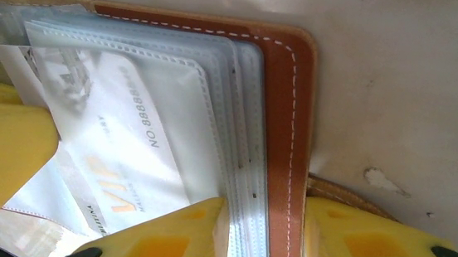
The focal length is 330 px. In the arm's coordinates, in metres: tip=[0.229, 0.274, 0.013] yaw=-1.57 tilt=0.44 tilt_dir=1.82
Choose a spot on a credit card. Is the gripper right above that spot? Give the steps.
Credit card: pixel (125, 127)
Going straight down, the gripper lands at: (267, 212)
Error right in the picture ≈ -0.037 m
Error up in the picture ≈ 0.025 m
Picture right, in the arm's axes = (cos(yaw), sin(yaw)) = (cos(-1.57), sin(-1.57)) = (0.001, -1.000)
Picture up, in the arm's axes = (-sin(yaw), cos(yaw)) = (1.000, 0.001)
Move = error right * picture right + error up * picture up = -0.037 * (0.001, -1.000) + 0.025 * (1.000, 0.001) = (0.025, 0.037) m
New position = tip + move = (0.229, 0.274) + (0.025, 0.037) = (0.254, 0.311) m
Distance to move = sqrt(0.025^2 + 0.037^2) = 0.045 m
Lined up (within 0.02 m)? 0.045 >= 0.02, so no
